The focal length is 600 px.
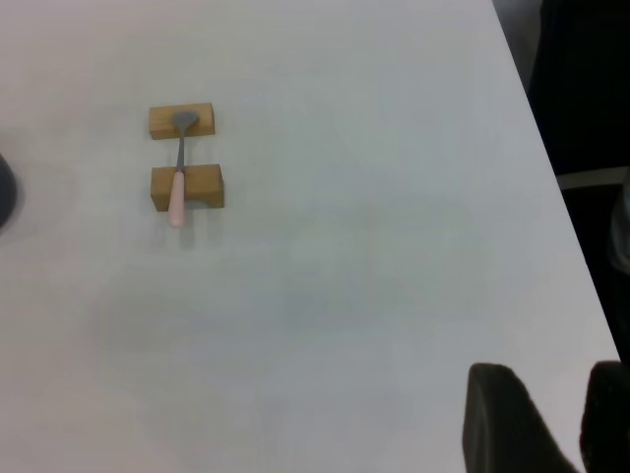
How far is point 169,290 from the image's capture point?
511 mm

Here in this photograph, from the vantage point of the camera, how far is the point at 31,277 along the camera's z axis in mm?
513

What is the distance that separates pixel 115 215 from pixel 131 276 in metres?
0.066

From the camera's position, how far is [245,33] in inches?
26.37

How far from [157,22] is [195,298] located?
1.130 ft

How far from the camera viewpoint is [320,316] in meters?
0.504

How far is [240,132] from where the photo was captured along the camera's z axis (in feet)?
1.970

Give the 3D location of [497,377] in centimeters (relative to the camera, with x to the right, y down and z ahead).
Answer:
(3.6, 2.6, 11.5)

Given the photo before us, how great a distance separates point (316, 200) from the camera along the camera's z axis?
1.844 ft

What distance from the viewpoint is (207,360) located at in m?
0.482

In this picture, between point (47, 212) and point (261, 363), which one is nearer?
point (261, 363)

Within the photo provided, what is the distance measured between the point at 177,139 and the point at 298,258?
18.0 cm

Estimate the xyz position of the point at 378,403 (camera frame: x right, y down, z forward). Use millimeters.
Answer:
(54, 126, 469)

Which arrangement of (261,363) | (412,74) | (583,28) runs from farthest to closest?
(583,28) → (412,74) → (261,363)

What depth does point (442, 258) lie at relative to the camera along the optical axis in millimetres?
535

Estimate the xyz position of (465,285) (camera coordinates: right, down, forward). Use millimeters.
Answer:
(135, 38, 522)

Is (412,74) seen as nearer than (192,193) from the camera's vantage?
No

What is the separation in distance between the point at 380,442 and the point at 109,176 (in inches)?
13.48

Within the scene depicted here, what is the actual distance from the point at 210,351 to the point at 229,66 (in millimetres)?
319

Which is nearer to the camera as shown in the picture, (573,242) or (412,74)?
(573,242)

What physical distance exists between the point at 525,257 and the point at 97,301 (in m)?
0.372

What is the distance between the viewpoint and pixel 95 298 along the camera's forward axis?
1.659 feet

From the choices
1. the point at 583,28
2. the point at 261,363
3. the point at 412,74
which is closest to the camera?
the point at 261,363
